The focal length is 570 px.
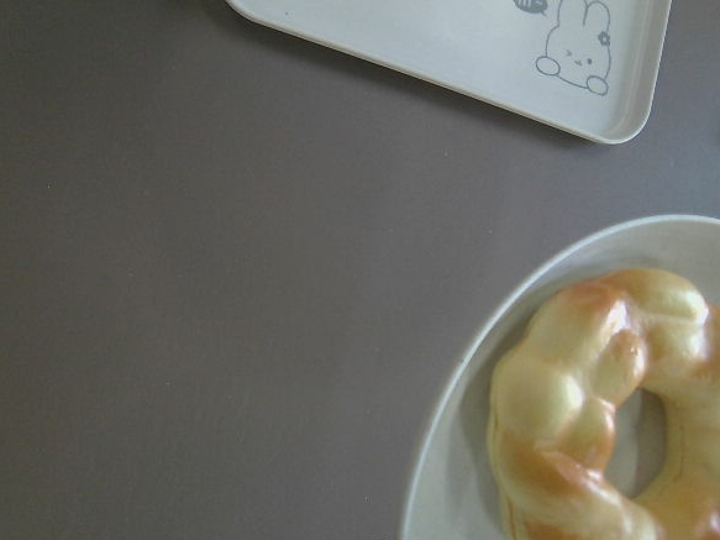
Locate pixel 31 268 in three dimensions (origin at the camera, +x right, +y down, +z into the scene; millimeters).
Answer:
(-173, -1, 300)

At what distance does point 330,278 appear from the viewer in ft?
1.145

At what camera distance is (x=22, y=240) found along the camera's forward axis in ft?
0.979

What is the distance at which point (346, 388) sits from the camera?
0.353 m

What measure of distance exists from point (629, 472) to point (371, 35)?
0.907ft

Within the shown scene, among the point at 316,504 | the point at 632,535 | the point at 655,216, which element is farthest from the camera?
the point at 655,216

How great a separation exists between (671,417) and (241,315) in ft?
0.732

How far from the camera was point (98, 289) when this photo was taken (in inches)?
12.19

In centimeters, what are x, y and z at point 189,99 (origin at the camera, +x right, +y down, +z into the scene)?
(-9.6, -9.6, 32.2)

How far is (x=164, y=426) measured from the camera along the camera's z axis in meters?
0.321

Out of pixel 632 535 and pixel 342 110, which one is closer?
pixel 632 535

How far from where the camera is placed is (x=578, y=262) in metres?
0.186

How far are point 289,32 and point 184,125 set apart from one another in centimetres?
8.1

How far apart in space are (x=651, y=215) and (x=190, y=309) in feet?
1.086

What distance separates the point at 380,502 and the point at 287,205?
0.194 m

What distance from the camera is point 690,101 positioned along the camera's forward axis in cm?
43.1

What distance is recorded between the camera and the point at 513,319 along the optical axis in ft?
0.603

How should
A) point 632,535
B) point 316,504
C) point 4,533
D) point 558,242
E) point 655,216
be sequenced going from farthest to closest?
1. point 655,216
2. point 558,242
3. point 316,504
4. point 4,533
5. point 632,535

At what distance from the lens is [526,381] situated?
0.165 metres

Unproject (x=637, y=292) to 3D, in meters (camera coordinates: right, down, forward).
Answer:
(0.087, 0.007, 0.180)

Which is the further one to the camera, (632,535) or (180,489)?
(180,489)

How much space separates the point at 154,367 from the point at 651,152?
370mm

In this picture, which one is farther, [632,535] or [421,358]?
[421,358]
